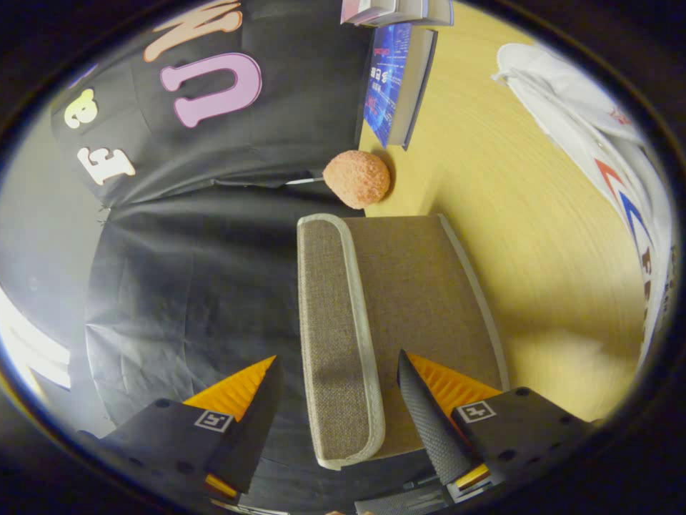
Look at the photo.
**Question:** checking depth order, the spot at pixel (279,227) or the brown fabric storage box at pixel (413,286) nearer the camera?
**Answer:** The brown fabric storage box at pixel (413,286)

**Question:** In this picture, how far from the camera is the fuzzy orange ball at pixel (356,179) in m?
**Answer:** 0.408 m

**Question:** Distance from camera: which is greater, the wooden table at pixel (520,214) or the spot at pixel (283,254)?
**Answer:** The spot at pixel (283,254)

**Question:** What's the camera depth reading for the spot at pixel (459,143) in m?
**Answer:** 0.212 m

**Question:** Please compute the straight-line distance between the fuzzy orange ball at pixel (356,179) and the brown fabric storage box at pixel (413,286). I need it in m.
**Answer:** 0.286 m

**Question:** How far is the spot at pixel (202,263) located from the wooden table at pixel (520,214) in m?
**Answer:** 0.831 m

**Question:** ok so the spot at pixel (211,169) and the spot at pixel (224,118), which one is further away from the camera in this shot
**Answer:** The spot at pixel (211,169)

